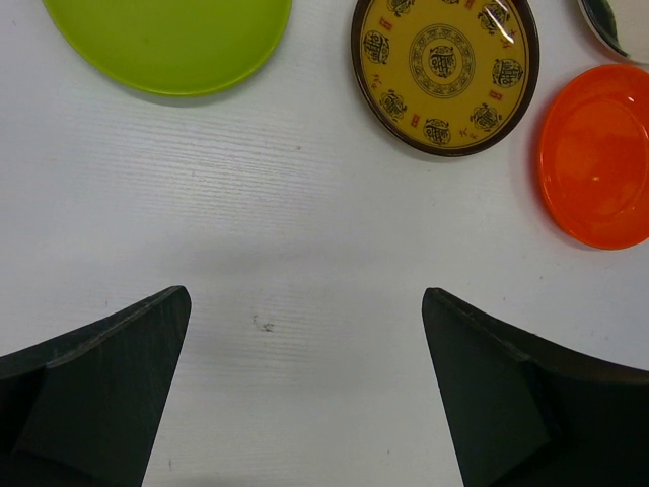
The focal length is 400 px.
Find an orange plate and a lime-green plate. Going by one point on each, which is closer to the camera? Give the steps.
Orange plate: pixel (598, 157), depth ~ 33.3 cm
Lime-green plate: pixel (168, 40), depth ~ 25.5 cm
Depths: 25.5 < 33.3
Answer: lime-green plate
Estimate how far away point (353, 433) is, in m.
0.305
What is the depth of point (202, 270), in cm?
27.3
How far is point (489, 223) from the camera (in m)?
0.318
